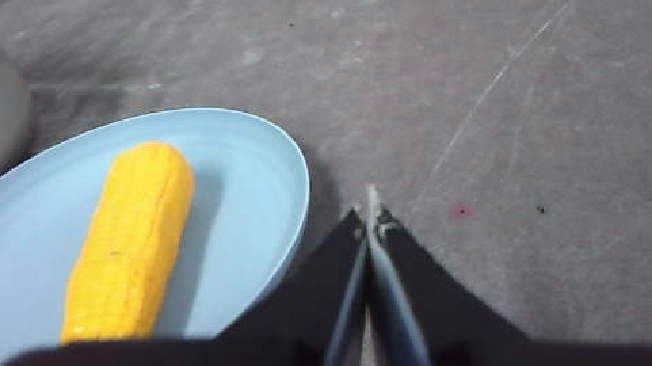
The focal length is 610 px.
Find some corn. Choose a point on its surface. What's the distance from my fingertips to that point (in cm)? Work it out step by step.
Where the fingertips would meet: pixel (369, 221), depth ~ 13.4 cm
Corn: pixel (133, 240), depth ~ 26.7 cm
Ahead = object depth - fingertip depth = 26.7 - 13.4 = 13.3 cm
Right of the fingertips ~ -10.3 cm
Down from the fingertips ~ 3.4 cm
Total distance = sqrt(ahead**2 + right**2 + down**2) = sqrt(13.3**2 + (-10.3)**2 + 3.4**2) = 17.2 cm
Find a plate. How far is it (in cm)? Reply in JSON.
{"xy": [258, 189], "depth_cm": 33.3}
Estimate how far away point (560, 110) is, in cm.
34.9
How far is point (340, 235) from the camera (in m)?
0.11
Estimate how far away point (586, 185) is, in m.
0.30
